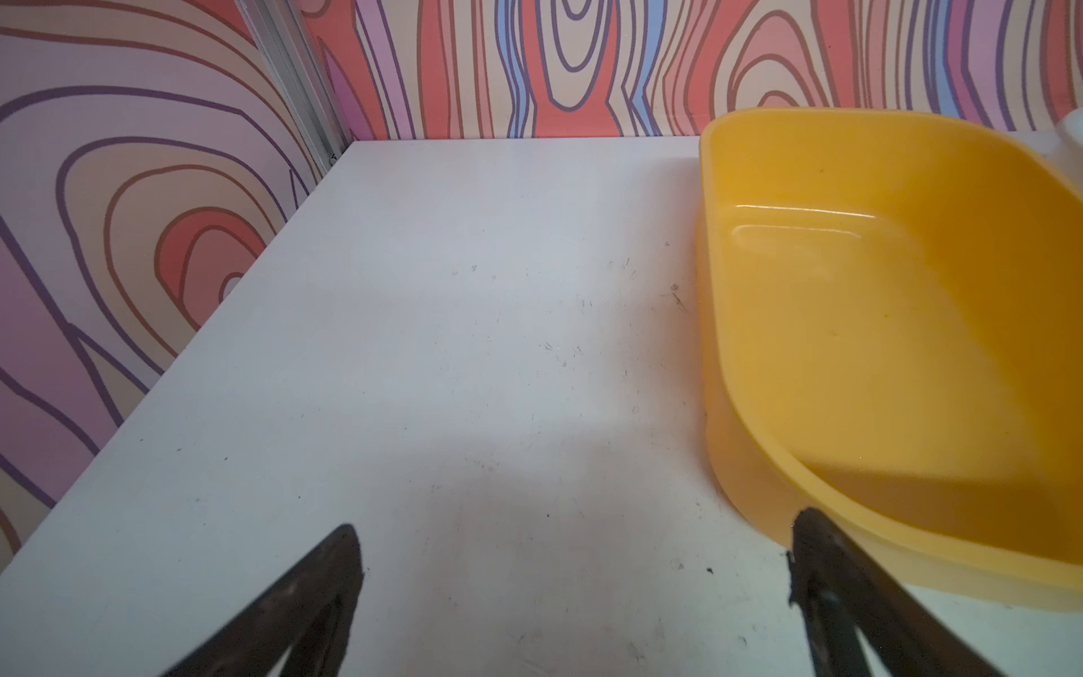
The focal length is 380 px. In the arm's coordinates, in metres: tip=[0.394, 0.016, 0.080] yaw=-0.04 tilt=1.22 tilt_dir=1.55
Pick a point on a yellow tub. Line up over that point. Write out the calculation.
Yellow tub: at (889, 245)
Where the gripper would land: (549, 607)
Error right in the picture ≈ 0.224 m
Error up in the picture ≈ 0.178 m
Picture right, in the arm's axes = (cos(yaw), sin(yaw)) = (cos(-0.04), sin(-0.04)) = (0.999, -0.040)
Picture up, in the arm's axes = (-sin(yaw), cos(yaw)) = (0.040, 0.999)
Move = error right × picture right + error up × picture up = 0.224 × (0.999, -0.040) + 0.178 × (0.040, 0.999) = (0.231, 0.169) m
Goal = tip + move = (0.394, 0.016) + (0.231, 0.169) = (0.625, 0.185) m
Distance to move = √(0.231² + 0.169²) = 0.286 m
Lined up already (within 0.02 m)? 0.286 ≥ 0.02, so no
